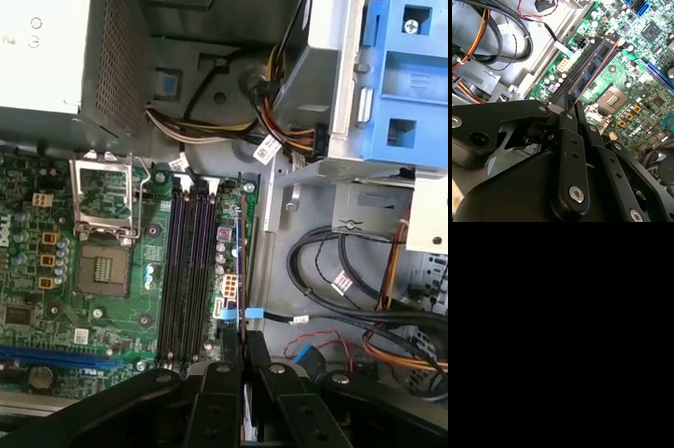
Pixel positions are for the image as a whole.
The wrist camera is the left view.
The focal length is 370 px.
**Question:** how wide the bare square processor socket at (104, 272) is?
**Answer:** 4.1 cm, roughly.

